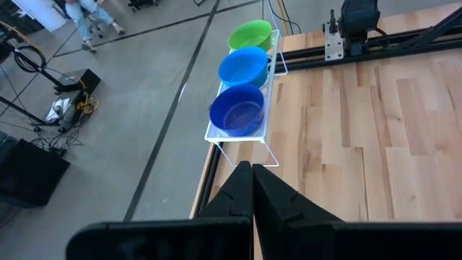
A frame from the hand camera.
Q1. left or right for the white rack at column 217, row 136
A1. left

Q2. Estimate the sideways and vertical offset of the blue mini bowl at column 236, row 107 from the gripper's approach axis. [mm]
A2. left by 4 mm, then down by 75 mm

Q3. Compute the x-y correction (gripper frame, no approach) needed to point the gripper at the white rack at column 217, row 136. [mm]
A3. left by 44 mm, then down by 124 mm

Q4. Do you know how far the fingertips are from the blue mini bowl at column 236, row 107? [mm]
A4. 433 mm

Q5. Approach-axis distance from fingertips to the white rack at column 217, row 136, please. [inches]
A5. 14.5 in

